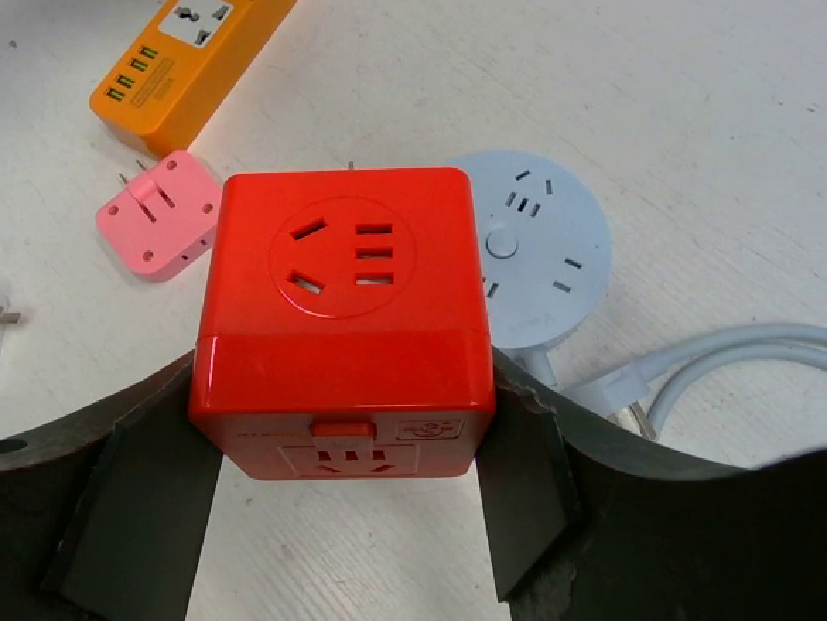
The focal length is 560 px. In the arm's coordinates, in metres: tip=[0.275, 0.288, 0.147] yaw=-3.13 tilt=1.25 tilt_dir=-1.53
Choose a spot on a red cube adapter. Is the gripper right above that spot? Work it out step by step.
Red cube adapter: at (344, 345)
Where the gripper would land: (351, 351)
Gap right in the image ≈ 0.005 m
Gap up in the image ≈ -0.009 m
Image right, in the arm's axes = (cos(yaw), sin(yaw)) = (cos(-3.13), sin(-3.13)) = (-1.000, -0.012)
Image up, in the arm's axes = (-sin(yaw), cos(yaw)) = (0.012, -1.000)
Move = gap right · image right + gap up · image up = 0.005 · (-1.000, -0.012) + (-0.009) · (0.012, -1.000) = (-0.005, 0.009) m
New position = tip + move = (0.275, 0.288) + (-0.005, 0.009) = (0.270, 0.297) m
Distance to move = √((-0.005)² + 0.009²) = 0.010 m
Lined up (within 0.02 m)? 0.010 < 0.02, so yes
